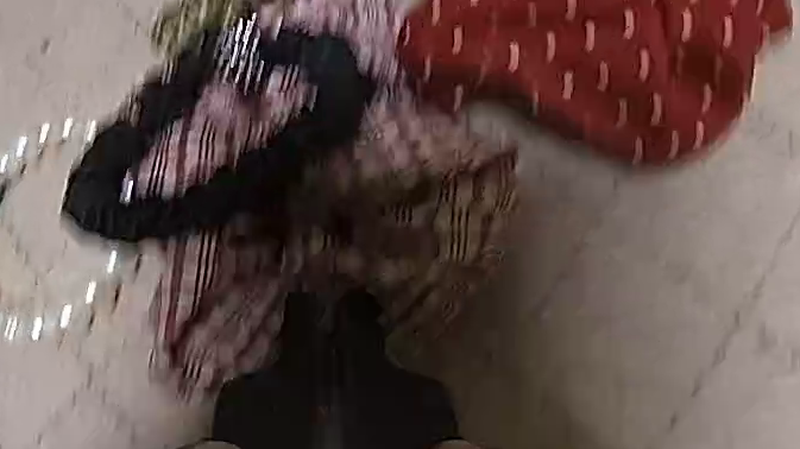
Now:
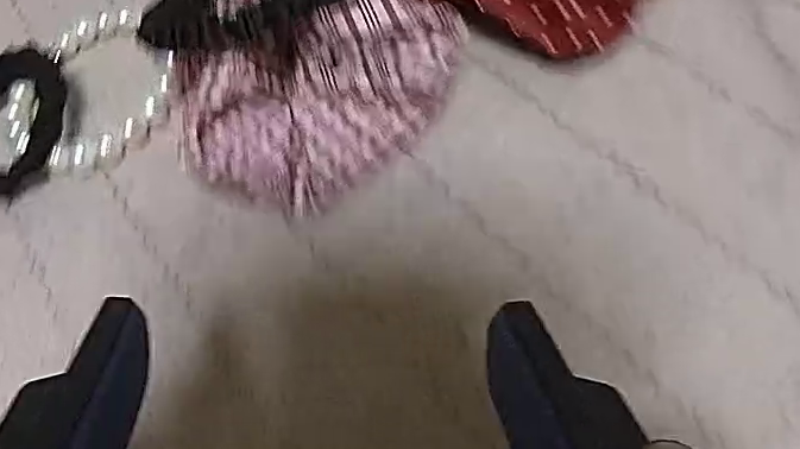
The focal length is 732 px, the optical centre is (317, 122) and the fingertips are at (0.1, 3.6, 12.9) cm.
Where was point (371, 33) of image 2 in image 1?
[386, 182]
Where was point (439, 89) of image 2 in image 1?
[492, 251]
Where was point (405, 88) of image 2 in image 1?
[445, 260]
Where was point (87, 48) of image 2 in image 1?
[31, 169]
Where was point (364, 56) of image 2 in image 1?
[381, 217]
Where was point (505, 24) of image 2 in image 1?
[576, 128]
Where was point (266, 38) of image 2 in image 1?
[236, 220]
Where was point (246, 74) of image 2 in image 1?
[220, 260]
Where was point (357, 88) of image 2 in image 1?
[377, 267]
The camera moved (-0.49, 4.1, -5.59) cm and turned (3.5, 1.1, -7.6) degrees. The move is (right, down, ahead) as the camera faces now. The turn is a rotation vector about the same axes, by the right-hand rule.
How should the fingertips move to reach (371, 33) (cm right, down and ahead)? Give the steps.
Match in image 1: (386, 182)
Lens distortion: small
Without the rotation = (386, 182) rotated by (-3.5, -1.1, 7.6) degrees = (361, 235)
Shift in y = 235 − 33 = 202 px
Pixels from centre = 235 − 122 = 113 px
Depth = (focal length × move down − pixels from centre × move ahead) ÷ shift = (732 × 4.1 − 113 × (-5.59)) ÷ 202 = (3001.2 − (-631.67)) ÷ 202 = 3632.87 ÷ 202 = 18.0 cm
Right of the camera = (x − centre x) × depth ÷ focal length = (371 − 317) × 18.0 ÷ 732 = 1.3 cm
Down from the camera = (y − centre y) × depth ÷ focal length = (33 − 122) × 18.0 ÷ 732 = -2.2 cm
Offset = (right, down, depth) − fingertips = (1.3, -2.2, 18.0) − (0.1, 3.6, 12.9) = (1.2, -5.8, 5.1) cm
Between the fingers? no
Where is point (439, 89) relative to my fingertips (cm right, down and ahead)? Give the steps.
Match in image 1: (492, 251)
Lens distortion: small
Without the rotation = (492, 251) rotated by (-3.5, -1.1, 7.6) degrees = (458, 318)
Shift in y = 318 − 89 = 229 px
Pixels from centre = 318 − 122 = 196 px
Depth = (focal length × move down − pixels from centre × move ahead) ÷ shift = (732 × 4.1 − 196 × (-5.59)) ÷ 229 = (3001.2 − (-1095.64)) ÷ 229 = 4096.84 ÷ 229 = 17.9 cm
Right of the camera = (x − centre x) × depth ÷ focal length = (439 − 317) × 17.9 ÷ 732 = 3.0 cm
Down from the camera = (y − centre y) × depth ÷ focal length = (89 − 122) × 17.9 ÷ 732 = -0.8 cm
Offset = (right, down, depth) − fingertips = (3.0, -0.8, 17.9) − (0.1, 3.6, 12.9) = (2.9, -4.4, 5.0) cm
Between the fingers? no
